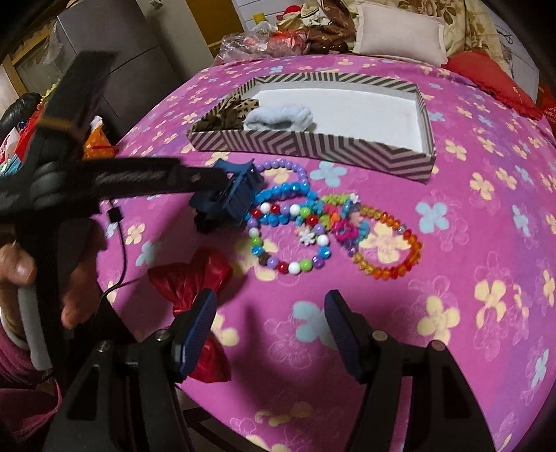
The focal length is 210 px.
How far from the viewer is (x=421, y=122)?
0.658 feet

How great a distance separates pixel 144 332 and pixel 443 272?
277 millimetres

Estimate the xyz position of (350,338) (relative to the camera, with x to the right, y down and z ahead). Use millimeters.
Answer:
(33, 40, 74)

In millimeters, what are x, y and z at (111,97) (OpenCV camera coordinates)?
(-922, -827, 780)

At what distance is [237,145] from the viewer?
26.0 cm

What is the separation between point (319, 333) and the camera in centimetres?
13.6

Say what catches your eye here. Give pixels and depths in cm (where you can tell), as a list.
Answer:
- clip [229,198]: 17.9 cm
- purple bracelet [288,164]
- red bow [188,278]: 16.1 cm

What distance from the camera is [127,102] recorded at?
0.891 metres

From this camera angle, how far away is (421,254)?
13.9 cm

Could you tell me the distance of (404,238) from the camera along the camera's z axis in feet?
0.489

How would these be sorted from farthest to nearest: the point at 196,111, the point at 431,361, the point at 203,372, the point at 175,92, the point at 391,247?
the point at 175,92
the point at 196,111
the point at 391,247
the point at 203,372
the point at 431,361

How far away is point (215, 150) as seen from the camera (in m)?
0.298

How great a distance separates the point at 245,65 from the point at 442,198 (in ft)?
2.766

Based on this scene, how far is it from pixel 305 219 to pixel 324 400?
0.462 ft

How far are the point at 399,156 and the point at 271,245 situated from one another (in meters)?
0.148

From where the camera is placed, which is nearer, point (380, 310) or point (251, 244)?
point (380, 310)

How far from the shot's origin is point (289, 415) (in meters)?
0.109

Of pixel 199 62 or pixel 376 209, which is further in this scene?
pixel 199 62
